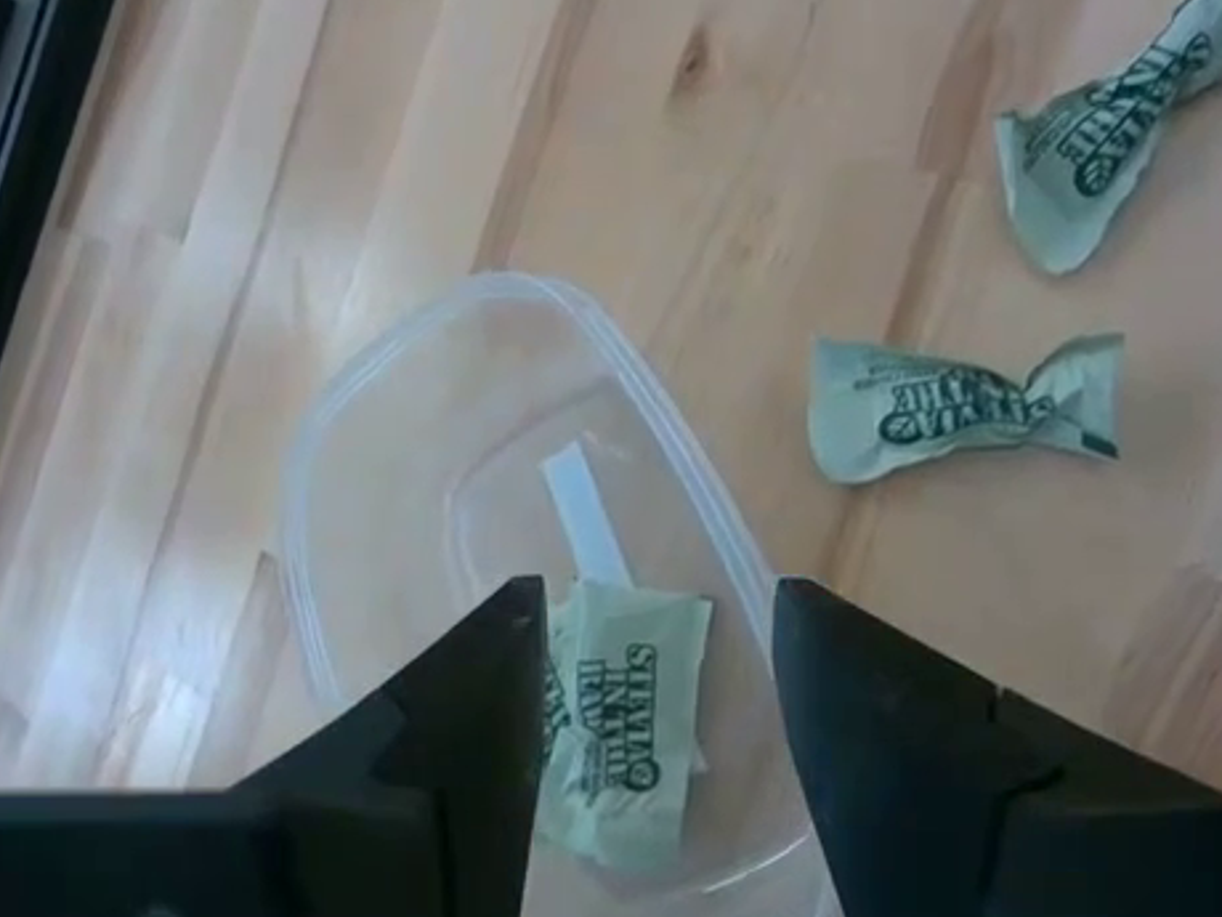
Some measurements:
To grasp the green-and-white Stevia packet at [620, 761], what opening width is needed?
Answer:
Approx. 27 mm.
How far into the scene is the green-and-white Stevia packet at [620, 761], counting from the camera?
Answer:
Approx. 186 mm.
What's your best estimate of how long the green-and-white Stevia packet at [620, 761] is?
Answer:
Approx. 59 mm.
